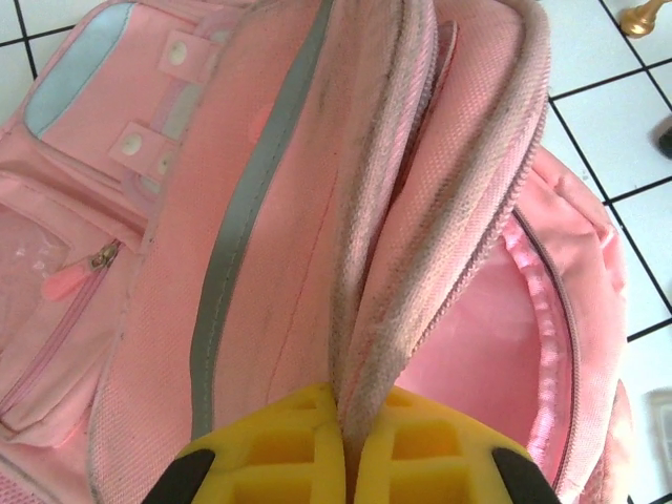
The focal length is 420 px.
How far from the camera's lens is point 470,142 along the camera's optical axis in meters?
0.075

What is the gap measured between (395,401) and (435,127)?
53mm

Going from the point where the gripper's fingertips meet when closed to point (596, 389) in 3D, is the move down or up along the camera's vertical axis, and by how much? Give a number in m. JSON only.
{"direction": "down", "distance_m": 0.027}

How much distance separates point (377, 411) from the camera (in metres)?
0.070

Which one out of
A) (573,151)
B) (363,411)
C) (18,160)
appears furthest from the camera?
(573,151)

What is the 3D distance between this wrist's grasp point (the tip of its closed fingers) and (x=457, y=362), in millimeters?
145

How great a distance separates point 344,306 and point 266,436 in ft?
0.084

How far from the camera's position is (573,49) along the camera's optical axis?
37.1 cm

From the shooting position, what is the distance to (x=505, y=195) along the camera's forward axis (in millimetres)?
75

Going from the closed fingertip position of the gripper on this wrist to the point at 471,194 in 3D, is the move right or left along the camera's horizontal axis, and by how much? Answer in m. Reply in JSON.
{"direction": "right", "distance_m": 0.023}

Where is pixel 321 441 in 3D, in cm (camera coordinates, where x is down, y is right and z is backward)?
(3.0, -0.2, -6.7)

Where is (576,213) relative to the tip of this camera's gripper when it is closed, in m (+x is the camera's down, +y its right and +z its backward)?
(-0.056, 0.128, -0.126)

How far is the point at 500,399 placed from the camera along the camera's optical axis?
0.209m

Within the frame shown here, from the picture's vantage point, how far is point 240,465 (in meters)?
0.060

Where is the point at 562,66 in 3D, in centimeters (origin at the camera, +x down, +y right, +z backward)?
(-16.7, 20.3, -36.6)

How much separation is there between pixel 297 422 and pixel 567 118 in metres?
0.376

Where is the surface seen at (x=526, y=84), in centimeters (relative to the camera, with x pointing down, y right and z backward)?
(-3.2, 3.6, -7.7)

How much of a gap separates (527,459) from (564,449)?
149mm

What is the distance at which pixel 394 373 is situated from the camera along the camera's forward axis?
2.75 inches

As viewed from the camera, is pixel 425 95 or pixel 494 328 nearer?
pixel 425 95

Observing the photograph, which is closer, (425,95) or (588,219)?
(425,95)

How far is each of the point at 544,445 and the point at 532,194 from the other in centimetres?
12.6

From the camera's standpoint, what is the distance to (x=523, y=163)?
0.253ft

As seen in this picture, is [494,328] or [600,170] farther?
[600,170]

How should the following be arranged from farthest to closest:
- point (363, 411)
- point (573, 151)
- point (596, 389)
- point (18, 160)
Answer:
point (573, 151) > point (18, 160) > point (596, 389) > point (363, 411)

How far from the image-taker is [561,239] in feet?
0.698

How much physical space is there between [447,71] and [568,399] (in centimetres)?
16.7
